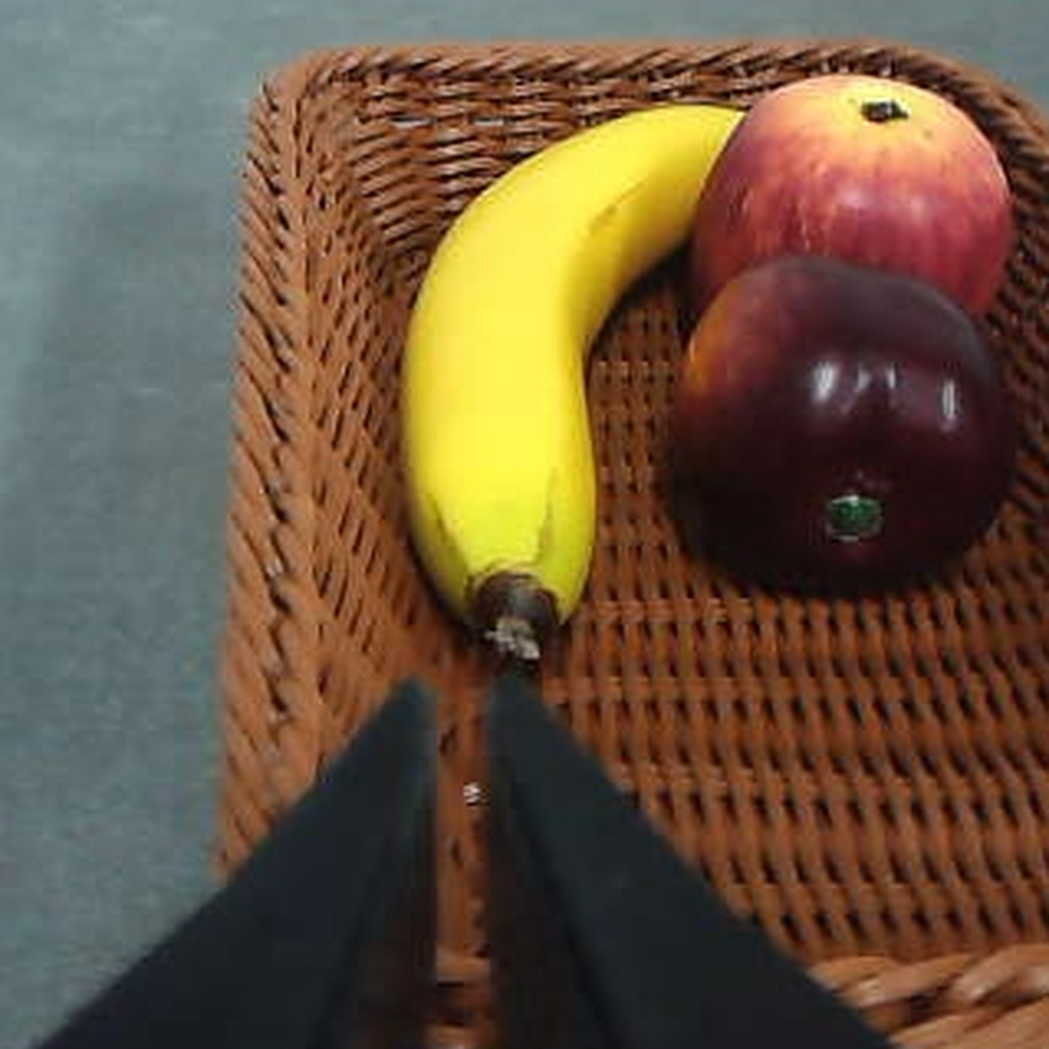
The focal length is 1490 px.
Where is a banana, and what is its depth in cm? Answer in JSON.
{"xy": [508, 366], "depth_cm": 29.0}
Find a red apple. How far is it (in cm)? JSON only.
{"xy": [856, 175], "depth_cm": 32.0}
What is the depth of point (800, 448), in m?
0.275
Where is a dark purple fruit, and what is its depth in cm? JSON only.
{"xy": [840, 412], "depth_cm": 27.3}
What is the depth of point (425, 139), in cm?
39.5
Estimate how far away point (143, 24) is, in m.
0.584
